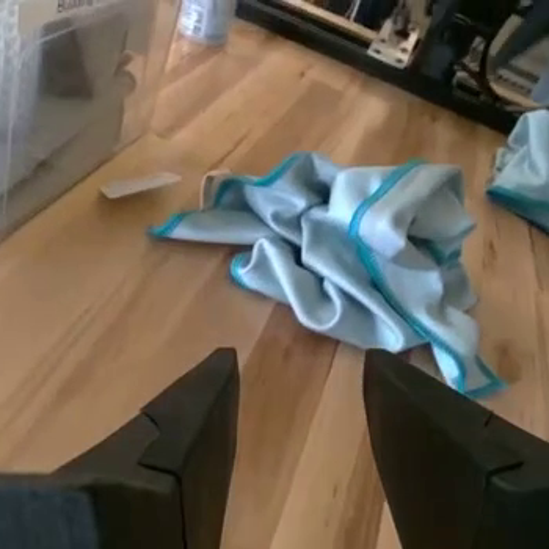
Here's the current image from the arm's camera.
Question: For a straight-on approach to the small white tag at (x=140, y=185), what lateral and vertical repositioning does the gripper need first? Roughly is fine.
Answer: left 0.09m, then up 0.00m

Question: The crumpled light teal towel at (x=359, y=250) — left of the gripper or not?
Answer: no

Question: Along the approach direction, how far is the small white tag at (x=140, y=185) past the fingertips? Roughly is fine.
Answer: 0.24m

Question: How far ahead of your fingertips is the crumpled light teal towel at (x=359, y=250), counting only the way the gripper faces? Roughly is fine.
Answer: 0.20m

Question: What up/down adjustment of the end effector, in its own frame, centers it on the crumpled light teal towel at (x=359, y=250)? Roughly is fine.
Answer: down 0.03m

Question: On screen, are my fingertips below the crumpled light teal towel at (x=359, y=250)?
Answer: yes

